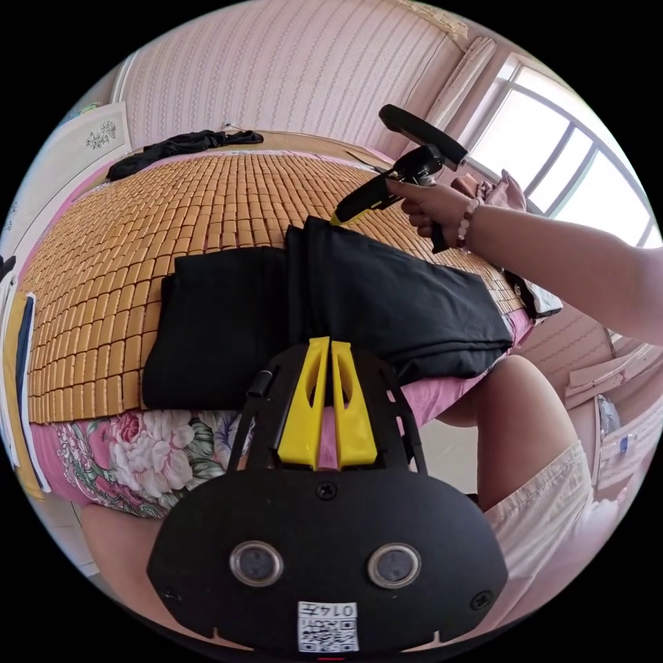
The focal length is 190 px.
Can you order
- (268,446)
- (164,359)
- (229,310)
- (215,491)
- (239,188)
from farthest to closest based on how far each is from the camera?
(239,188)
(229,310)
(164,359)
(268,446)
(215,491)

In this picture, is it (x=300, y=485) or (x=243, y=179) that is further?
(x=243, y=179)

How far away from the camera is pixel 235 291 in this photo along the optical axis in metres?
0.192

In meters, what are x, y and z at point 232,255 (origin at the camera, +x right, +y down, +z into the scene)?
(-0.124, -0.101, 0.205)

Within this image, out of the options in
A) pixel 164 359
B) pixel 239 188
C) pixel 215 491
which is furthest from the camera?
pixel 239 188

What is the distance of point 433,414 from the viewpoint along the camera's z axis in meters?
0.252

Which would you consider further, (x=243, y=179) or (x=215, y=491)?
(x=243, y=179)

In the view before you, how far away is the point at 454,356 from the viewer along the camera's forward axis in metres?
0.240

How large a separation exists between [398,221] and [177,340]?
1.863ft

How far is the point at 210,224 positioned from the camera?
0.264 metres

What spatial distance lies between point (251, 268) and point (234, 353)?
0.105 meters

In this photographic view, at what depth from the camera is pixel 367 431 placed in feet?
0.225

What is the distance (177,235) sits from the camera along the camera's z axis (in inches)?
8.95

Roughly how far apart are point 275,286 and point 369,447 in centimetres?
19.6

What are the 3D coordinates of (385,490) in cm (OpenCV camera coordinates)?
(1.5, 4.4, 4.5)

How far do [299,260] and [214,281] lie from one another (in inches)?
4.08

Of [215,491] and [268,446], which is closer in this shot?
[215,491]

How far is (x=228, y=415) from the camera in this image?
15.6 centimetres

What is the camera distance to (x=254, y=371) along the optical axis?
0.170 m

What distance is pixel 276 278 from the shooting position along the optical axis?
0.217m

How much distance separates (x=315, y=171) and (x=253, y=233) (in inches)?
18.63

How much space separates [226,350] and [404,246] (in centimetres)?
41.0

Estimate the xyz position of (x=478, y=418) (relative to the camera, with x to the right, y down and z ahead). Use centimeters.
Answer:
(31.5, 17.4, 33.3)
